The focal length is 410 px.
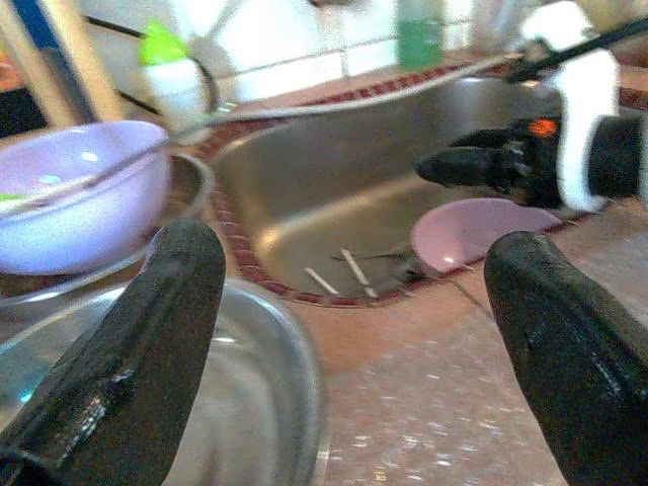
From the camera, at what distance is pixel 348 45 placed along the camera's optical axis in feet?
1.842

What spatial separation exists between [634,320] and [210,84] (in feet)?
1.667

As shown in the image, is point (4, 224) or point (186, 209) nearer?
point (4, 224)

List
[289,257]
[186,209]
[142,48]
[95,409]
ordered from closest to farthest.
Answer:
[95,409] < [186,209] < [142,48] < [289,257]

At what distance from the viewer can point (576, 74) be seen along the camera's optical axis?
0.736ft

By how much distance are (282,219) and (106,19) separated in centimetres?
29.0

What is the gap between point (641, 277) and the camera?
0.663 ft

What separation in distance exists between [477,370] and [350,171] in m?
0.396

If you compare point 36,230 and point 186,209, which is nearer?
point 36,230

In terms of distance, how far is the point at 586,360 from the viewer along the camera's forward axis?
0.215ft

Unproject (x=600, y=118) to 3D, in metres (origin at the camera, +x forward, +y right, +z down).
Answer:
(0.223, 0.153, -0.069)

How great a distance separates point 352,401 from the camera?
0.172 m

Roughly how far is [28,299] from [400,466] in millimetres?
194

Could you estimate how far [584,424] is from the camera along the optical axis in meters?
0.067

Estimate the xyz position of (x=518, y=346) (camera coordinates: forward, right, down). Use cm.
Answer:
(8.5, 4.1, 2.2)

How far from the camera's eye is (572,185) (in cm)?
23.1

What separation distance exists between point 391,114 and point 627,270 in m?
0.370

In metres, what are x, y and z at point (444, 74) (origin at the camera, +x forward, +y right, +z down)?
(0.536, 0.158, -0.225)

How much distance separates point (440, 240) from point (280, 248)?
191mm

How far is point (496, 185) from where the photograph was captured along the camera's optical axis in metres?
0.267

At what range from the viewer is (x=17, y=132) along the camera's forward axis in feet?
1.029

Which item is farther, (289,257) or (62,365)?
(289,257)

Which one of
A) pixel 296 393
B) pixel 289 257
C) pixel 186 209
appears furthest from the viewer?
pixel 289 257
